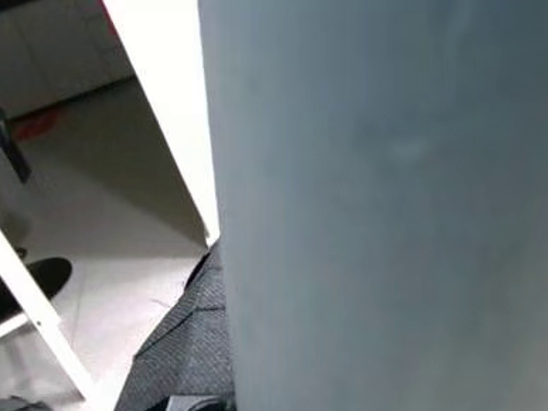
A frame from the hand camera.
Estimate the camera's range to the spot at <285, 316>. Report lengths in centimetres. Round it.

6

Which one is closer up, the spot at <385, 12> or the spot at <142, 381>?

spot at <385, 12>

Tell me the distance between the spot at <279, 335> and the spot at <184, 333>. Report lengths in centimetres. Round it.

2

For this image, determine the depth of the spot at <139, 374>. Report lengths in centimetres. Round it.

8

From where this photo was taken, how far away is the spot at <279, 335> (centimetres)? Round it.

7

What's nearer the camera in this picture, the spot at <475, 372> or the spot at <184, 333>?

spot at <475, 372>

